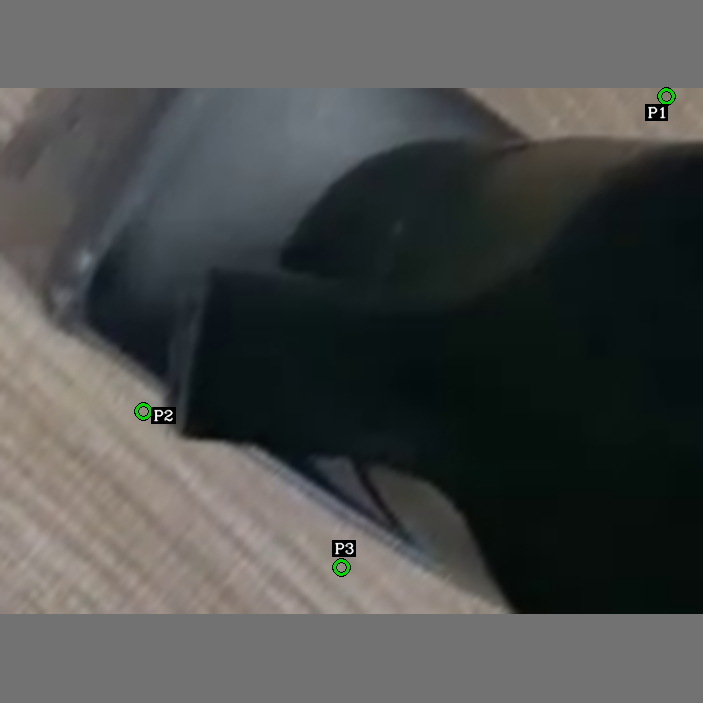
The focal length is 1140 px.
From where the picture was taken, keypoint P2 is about 7.3in away.
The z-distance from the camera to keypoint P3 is 8.1in.
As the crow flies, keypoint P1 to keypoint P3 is 4.1in.
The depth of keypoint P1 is 8.6in.
